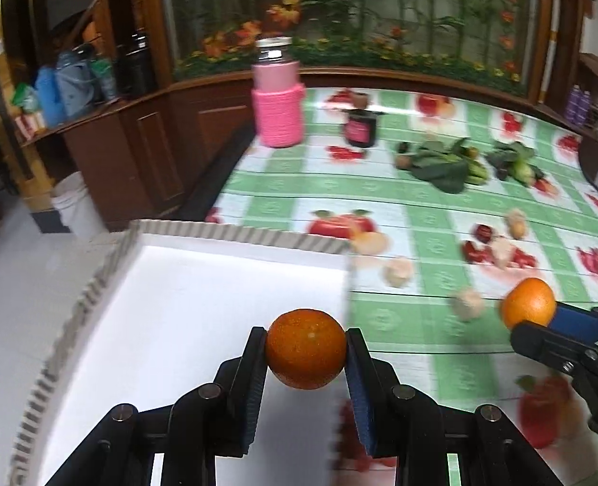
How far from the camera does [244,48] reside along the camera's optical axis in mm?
1067

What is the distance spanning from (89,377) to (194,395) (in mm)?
194

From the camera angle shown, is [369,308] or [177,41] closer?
[369,308]

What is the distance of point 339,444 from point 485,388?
0.414 ft

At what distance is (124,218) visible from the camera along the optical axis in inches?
57.46

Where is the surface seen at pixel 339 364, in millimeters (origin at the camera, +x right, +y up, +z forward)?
(15, -46, 104)

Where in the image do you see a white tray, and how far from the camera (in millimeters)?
(193, 299), 248 millimeters

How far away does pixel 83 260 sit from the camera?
136.9cm

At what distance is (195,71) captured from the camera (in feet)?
3.720

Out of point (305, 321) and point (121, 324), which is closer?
point (305, 321)

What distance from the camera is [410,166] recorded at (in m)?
0.412

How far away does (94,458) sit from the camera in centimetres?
4.4

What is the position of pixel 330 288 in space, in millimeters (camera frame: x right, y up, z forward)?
(28, -40, 260)

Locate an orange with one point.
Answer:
(306, 355)

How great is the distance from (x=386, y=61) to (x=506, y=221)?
108.9 centimetres

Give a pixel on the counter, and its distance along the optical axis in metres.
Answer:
(404,223), 0.329 metres

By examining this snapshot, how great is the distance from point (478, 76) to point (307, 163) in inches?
49.12

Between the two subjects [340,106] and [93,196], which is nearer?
[340,106]

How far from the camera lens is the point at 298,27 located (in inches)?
40.25

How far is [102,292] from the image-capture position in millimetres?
225
